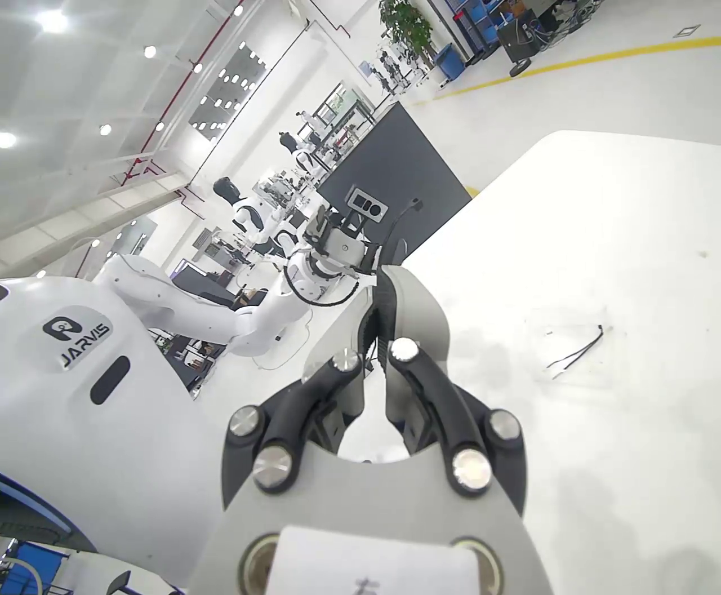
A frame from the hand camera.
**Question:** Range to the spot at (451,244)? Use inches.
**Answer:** The depth is 27.9 in.

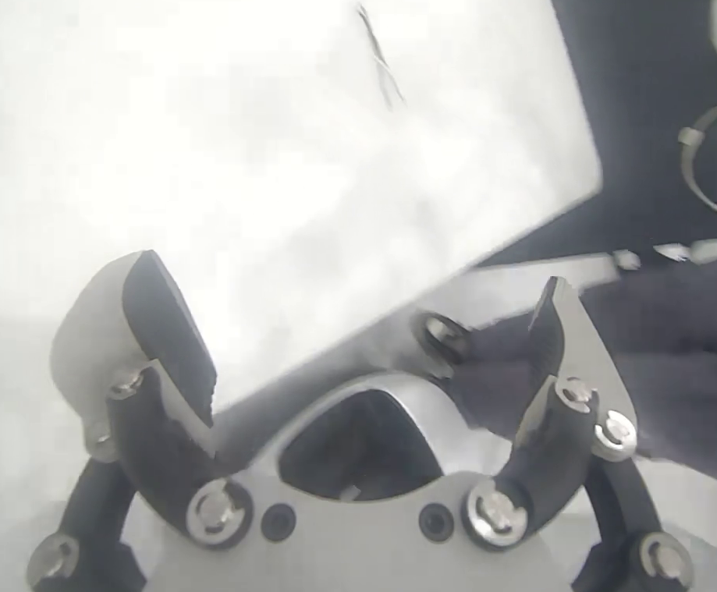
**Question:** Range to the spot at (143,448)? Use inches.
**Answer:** The depth is 2.6 in.

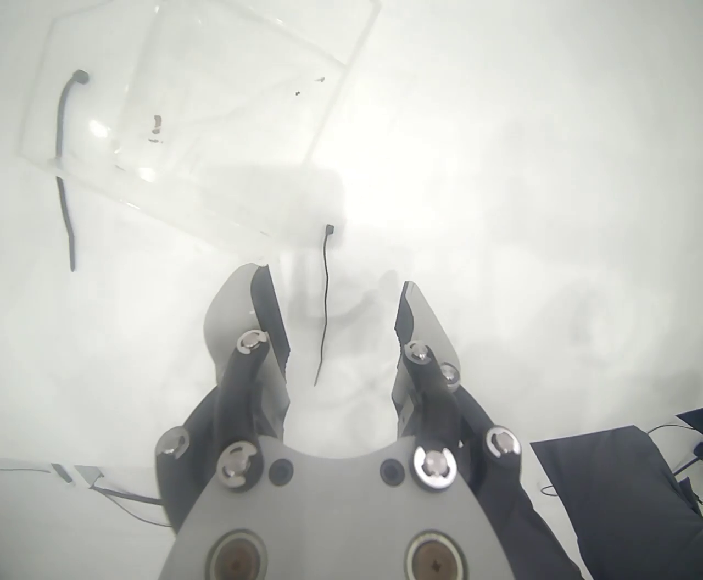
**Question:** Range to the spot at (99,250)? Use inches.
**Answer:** The depth is 5.0 in.

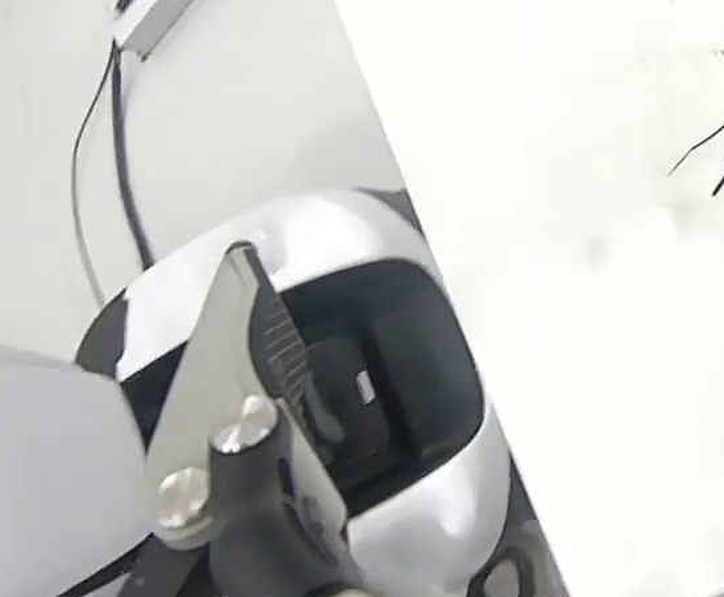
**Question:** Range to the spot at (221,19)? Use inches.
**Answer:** The depth is 56.0 in.

